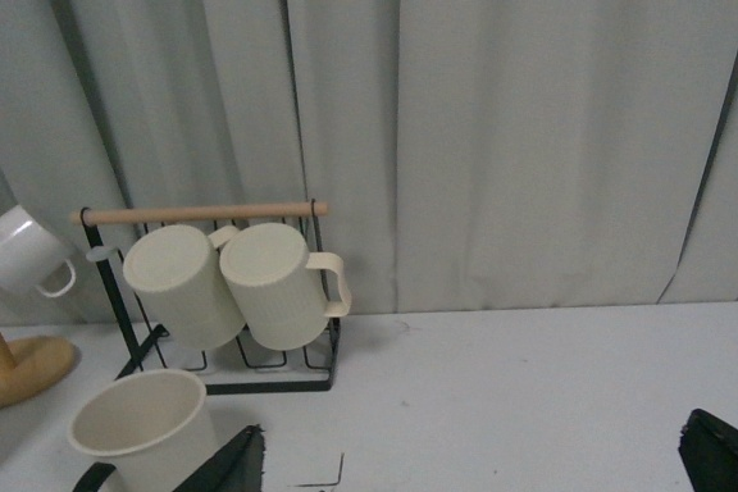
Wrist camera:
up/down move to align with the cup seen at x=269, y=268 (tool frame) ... 11.1 centimetres down
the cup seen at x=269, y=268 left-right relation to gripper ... left
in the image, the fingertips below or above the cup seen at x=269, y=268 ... below
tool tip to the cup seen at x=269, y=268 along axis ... 31.1 centimetres
